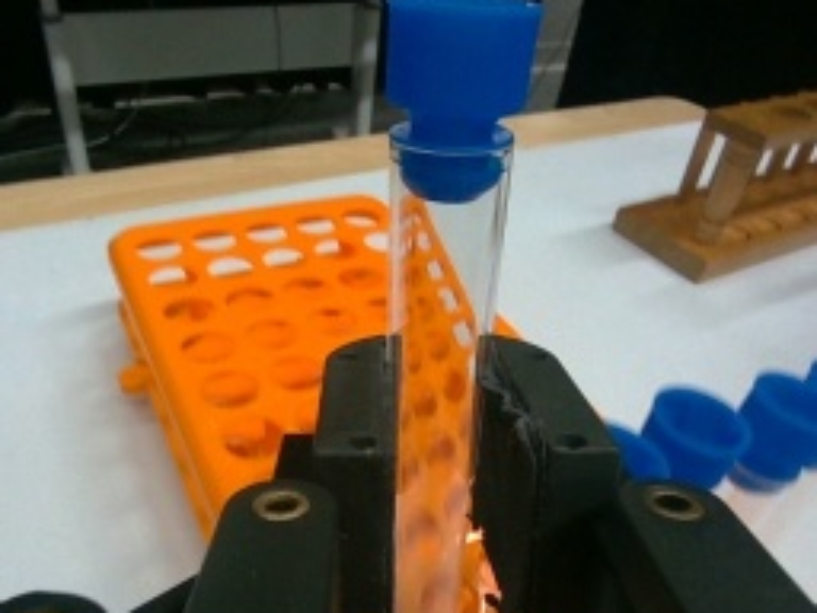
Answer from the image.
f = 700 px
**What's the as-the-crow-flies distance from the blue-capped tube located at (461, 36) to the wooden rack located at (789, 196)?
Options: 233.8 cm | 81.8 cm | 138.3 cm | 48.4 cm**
48.4 cm

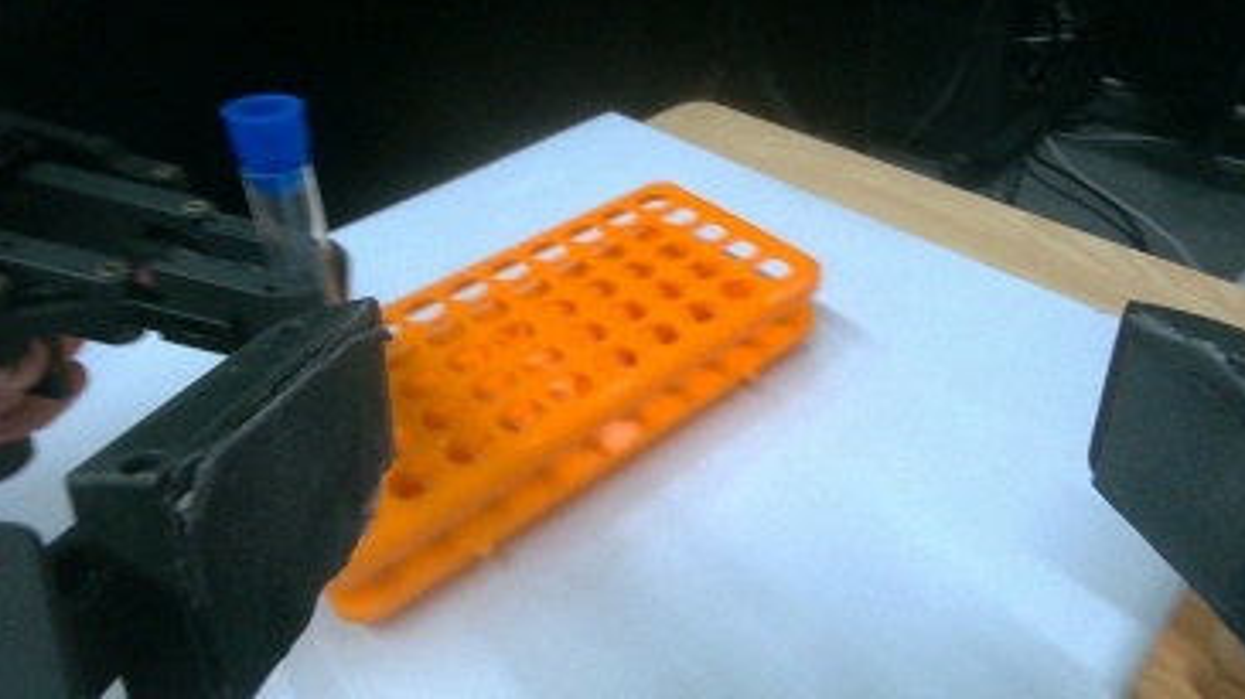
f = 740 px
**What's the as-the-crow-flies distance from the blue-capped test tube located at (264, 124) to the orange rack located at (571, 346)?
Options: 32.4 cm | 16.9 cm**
16.9 cm

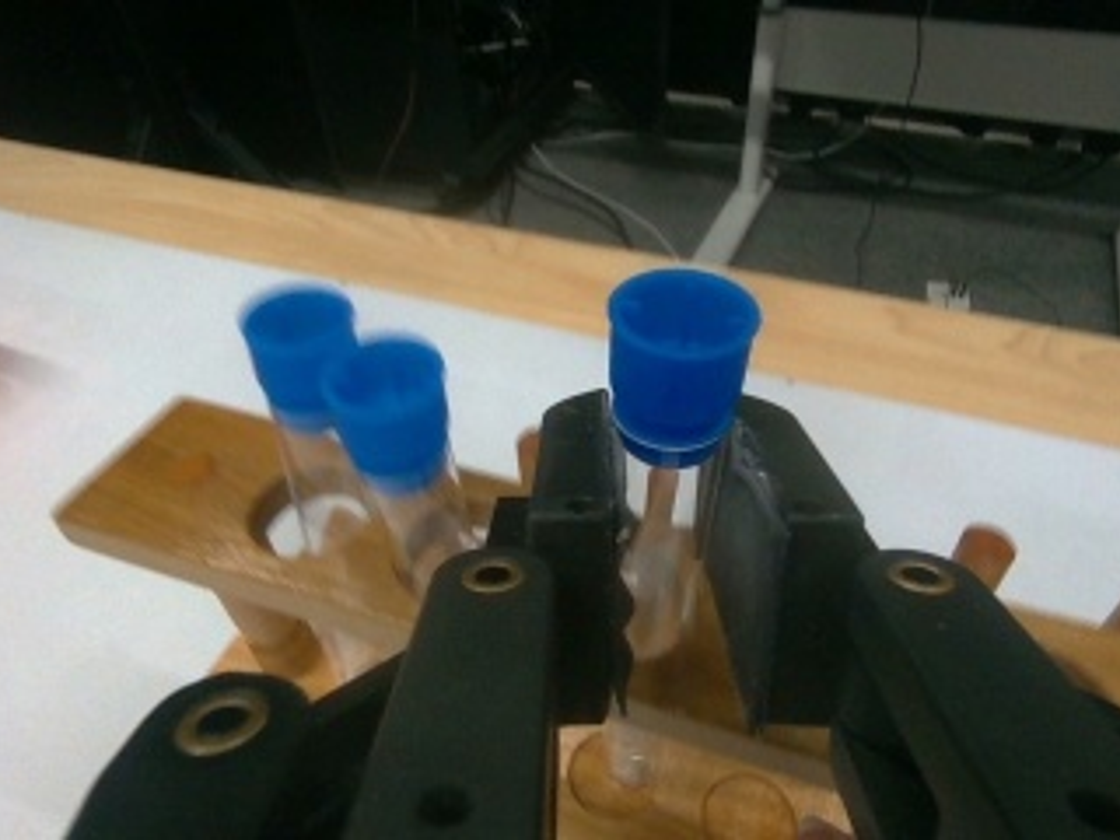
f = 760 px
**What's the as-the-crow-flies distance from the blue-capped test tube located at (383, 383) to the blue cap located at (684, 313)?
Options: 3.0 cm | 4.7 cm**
4.7 cm

